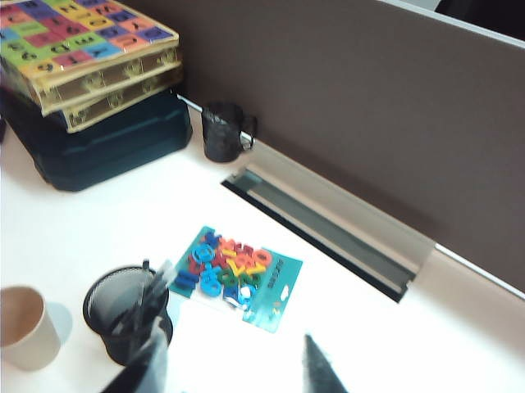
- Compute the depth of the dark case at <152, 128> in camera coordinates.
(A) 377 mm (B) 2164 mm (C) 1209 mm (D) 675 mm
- D
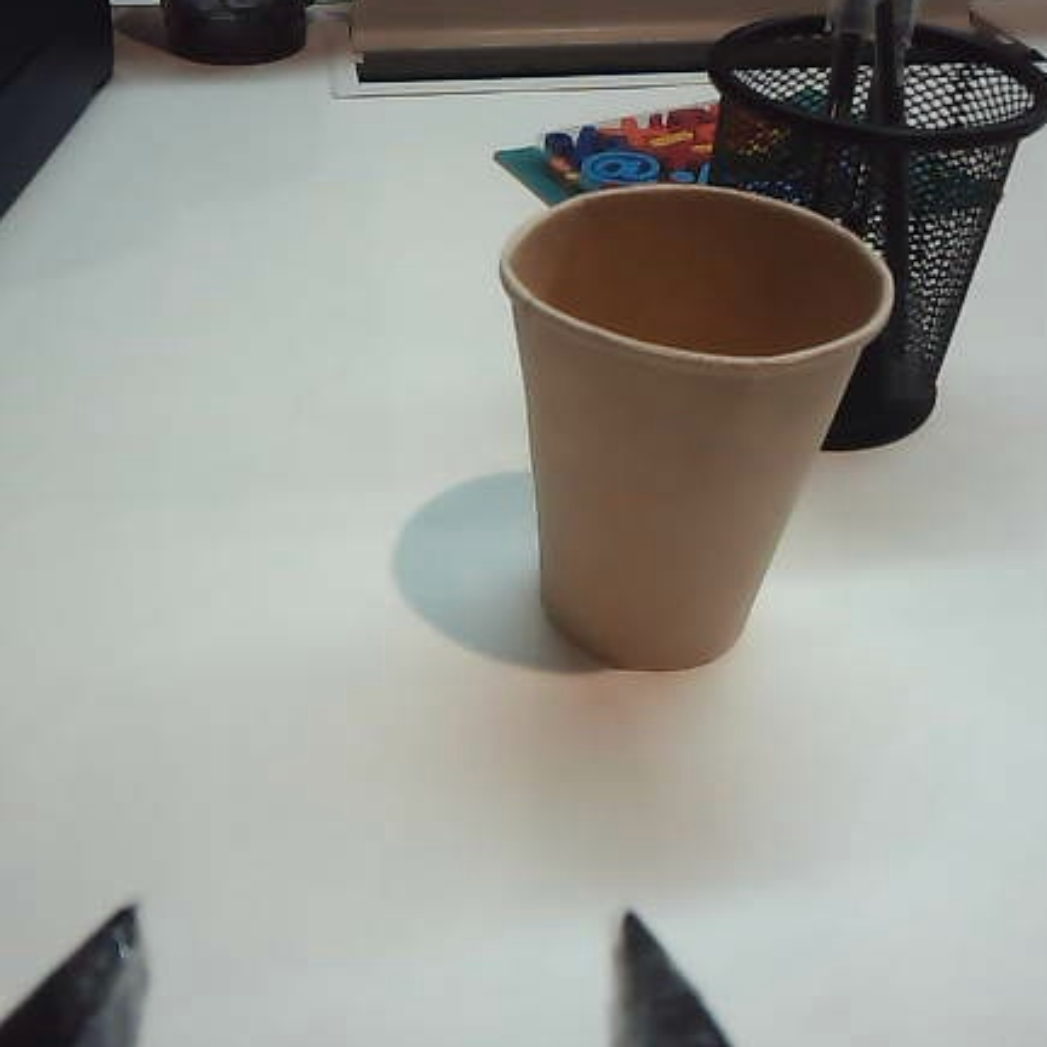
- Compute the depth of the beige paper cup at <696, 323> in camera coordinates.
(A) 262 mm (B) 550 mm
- A
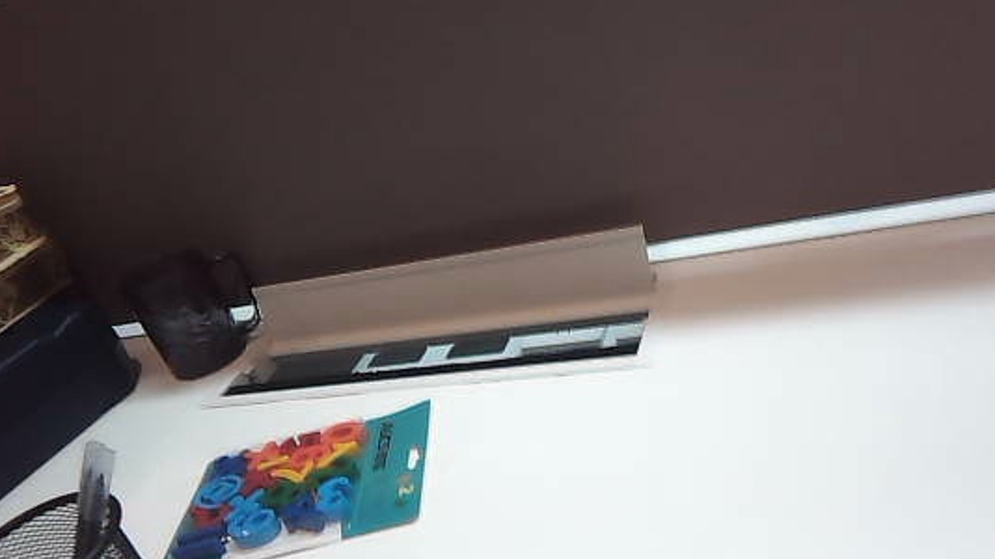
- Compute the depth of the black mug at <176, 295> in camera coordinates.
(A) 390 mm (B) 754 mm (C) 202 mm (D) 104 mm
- B
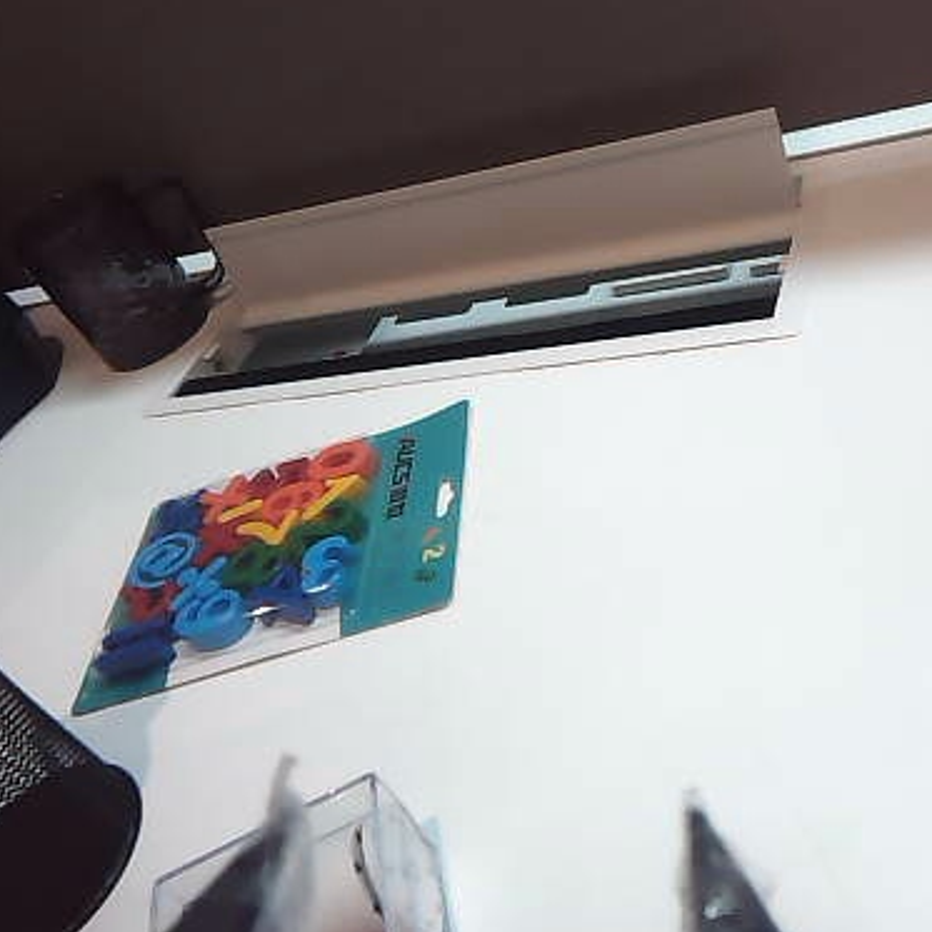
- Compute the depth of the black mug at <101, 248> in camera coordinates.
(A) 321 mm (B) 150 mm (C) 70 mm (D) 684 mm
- D
